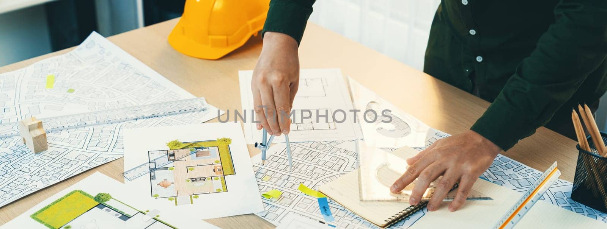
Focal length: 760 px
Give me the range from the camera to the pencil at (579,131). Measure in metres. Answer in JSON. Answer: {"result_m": 1.30}
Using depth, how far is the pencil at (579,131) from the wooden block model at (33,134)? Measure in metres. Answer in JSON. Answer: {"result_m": 0.98}
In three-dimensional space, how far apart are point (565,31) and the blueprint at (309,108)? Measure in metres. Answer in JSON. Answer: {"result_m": 0.55}
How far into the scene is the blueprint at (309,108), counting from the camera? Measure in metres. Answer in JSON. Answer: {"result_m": 1.62}
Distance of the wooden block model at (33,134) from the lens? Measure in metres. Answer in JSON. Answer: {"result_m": 1.41}
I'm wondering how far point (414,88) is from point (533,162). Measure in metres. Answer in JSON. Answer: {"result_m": 0.35}
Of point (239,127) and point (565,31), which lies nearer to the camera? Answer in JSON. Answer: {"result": "point (565,31)"}
